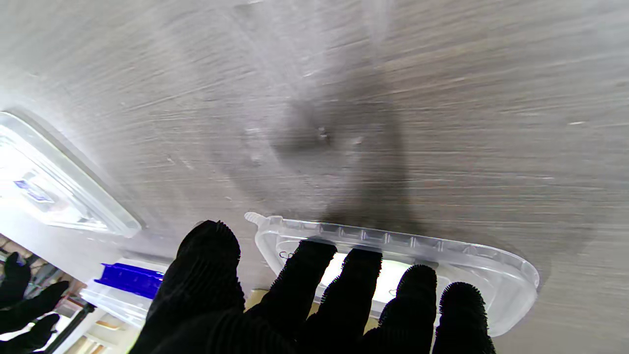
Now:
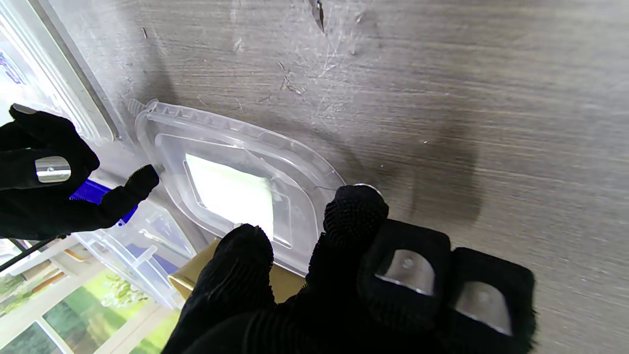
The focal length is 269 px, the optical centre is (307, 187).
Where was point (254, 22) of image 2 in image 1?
[270, 150]
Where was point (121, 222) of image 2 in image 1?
hidden
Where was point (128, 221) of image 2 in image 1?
hidden
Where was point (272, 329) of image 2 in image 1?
on the gripper
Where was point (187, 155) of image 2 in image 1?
hidden
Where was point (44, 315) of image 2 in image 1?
out of view
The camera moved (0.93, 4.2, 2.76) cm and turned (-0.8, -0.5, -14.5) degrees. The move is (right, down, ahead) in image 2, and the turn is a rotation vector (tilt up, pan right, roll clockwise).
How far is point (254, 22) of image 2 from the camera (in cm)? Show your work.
In image 1: (270, 150)
Lens distortion: small
Corrected for the turn = (270, 150) rotated by (0.8, 0.5, 14.5) degrees = (283, 138)
Disparity in y = 138 − 22 = 116 px
Pixels from centre = 138 − 187 = -49 px
Depth = (focal length × move down − pixels from centre × move ahead) / disparity = (269 × 4.2 − (-49) × 2.76) / 116 = (1129.8 − (-135.24)) / 116 = 1265.04 / 116 = 10.9 cm
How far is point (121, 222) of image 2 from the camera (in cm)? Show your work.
In image 1: hidden, so can't triangulate
Depth by eye ≈ 27.5 cm
